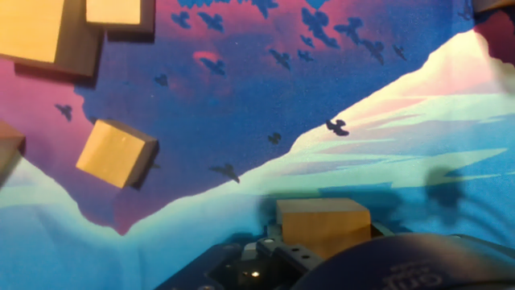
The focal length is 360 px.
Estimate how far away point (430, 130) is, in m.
0.245
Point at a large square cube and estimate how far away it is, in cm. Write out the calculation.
Location: (326, 224)
Opposite edges: (282, 228), (370, 228)
Apparent size = 370 - 282 = 88 px
True size ~ 4.2 cm
Depth = focal length * true size / apparent size = 360 * 4.2 / 88 = 17.2 cm
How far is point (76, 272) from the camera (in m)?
0.241
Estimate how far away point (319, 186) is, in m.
0.244
